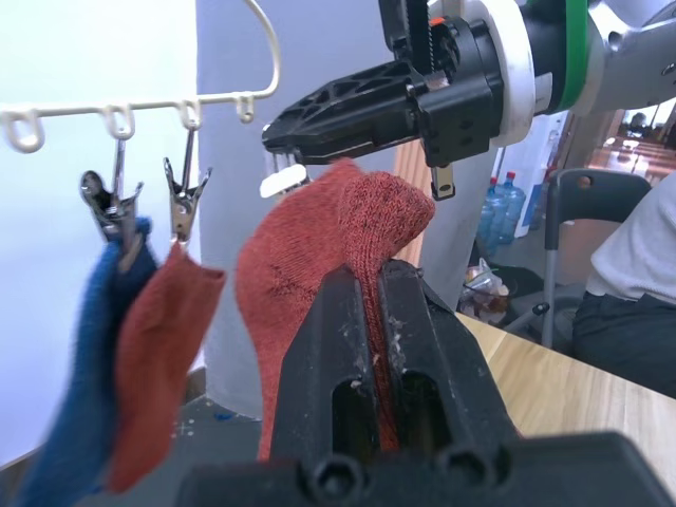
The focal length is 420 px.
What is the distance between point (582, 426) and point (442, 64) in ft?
1.253

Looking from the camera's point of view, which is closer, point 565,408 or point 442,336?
point 442,336

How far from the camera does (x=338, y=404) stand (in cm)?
6.2

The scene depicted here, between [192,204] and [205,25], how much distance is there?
86.9cm

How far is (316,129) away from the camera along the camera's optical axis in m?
0.171

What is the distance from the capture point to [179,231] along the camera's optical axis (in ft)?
0.683

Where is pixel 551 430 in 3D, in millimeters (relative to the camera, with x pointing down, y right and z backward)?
(169, 195, -388)

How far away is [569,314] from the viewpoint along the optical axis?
0.946 meters

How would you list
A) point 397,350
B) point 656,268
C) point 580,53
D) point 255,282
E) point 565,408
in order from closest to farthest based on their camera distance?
point 397,350 < point 255,282 < point 580,53 < point 565,408 < point 656,268

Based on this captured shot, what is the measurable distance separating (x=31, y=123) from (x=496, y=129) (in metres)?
0.190

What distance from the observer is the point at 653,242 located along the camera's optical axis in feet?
2.723

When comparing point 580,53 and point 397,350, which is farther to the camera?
point 580,53

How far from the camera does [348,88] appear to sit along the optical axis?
0.577ft

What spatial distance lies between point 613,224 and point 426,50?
39.68 inches

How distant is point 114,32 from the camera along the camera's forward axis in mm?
783

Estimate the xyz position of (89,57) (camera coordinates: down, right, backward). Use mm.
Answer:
(-359, -474, -762)

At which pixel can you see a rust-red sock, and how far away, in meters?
(317,264), 0.111 meters

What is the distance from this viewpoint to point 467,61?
16.1cm
